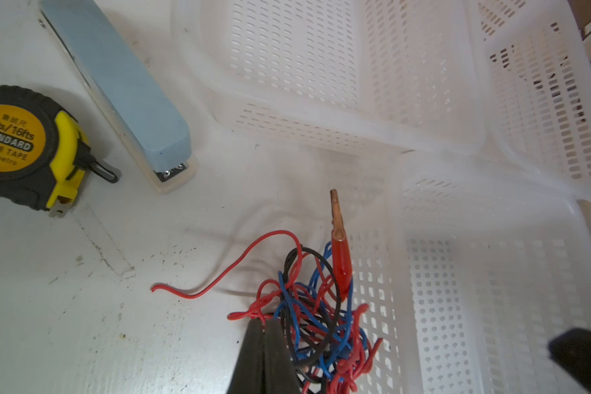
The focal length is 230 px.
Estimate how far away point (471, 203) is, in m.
0.23
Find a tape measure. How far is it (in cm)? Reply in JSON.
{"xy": [14, 150], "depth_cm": 14.4}
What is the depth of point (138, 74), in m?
0.15
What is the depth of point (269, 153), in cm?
24.5
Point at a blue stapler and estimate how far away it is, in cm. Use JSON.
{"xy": [150, 126], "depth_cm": 14.6}
